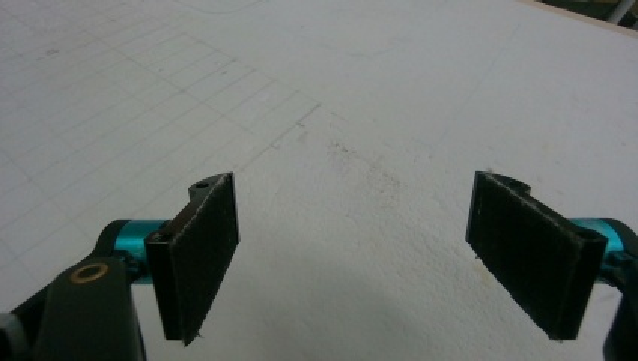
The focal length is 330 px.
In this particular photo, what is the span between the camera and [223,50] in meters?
0.245

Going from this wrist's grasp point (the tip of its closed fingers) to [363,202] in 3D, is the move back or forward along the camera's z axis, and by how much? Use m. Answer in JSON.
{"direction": "forward", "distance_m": 0.054}

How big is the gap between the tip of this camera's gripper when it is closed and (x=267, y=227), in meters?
0.056

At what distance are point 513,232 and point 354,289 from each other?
2.94 inches

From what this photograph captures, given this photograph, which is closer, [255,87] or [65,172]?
[65,172]

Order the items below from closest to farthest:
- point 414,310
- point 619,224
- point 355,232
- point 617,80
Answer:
point 619,224 < point 414,310 < point 355,232 < point 617,80

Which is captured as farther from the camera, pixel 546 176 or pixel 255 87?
pixel 255 87

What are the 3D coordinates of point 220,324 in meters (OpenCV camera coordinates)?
(-0.038, 0.056, 0.127)

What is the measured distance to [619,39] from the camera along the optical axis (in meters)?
0.290

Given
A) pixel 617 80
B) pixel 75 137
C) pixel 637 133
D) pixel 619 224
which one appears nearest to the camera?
pixel 619 224

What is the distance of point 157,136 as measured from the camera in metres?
0.187

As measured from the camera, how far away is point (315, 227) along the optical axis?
15.6cm

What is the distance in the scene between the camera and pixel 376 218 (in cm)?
16.1

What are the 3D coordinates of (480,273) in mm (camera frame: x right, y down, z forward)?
(73, 42, 147)

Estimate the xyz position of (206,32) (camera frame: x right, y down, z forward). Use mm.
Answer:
(-89, -118, 260)

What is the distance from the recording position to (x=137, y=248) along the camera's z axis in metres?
0.074

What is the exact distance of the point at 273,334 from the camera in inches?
4.96

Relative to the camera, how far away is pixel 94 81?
8.45 inches

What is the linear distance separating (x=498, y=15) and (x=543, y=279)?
31.8cm

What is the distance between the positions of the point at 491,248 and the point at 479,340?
61mm

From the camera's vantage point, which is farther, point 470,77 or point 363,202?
point 470,77

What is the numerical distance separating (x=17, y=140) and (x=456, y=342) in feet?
0.794

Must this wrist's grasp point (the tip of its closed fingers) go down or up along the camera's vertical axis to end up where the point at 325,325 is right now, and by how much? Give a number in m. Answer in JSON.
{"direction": "down", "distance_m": 0.051}

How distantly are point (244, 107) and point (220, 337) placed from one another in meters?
0.135

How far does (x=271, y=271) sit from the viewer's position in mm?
141

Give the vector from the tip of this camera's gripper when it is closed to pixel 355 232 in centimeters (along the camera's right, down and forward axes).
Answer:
(0.9, 1.8, 4.3)

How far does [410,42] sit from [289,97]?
12.2cm
